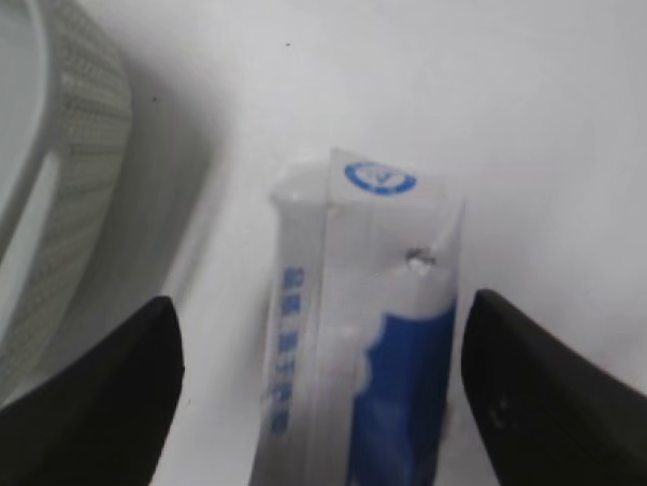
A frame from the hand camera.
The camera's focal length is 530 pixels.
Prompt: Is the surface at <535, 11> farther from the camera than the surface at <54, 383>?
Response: yep

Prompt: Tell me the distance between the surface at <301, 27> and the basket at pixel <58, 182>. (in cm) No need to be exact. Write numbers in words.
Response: ten centimetres

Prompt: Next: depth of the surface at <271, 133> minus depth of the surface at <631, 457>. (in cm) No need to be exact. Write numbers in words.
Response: thirteen centimetres

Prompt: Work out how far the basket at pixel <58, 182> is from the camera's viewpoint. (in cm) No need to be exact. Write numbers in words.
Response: thirteen centimetres

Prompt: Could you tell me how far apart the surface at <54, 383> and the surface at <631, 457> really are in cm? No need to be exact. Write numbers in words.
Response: eight centimetres

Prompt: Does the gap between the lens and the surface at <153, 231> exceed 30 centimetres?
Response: nope

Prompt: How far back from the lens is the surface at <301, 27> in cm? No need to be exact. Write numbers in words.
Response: nineteen centimetres

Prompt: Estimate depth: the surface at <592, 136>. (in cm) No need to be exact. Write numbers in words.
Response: nineteen centimetres

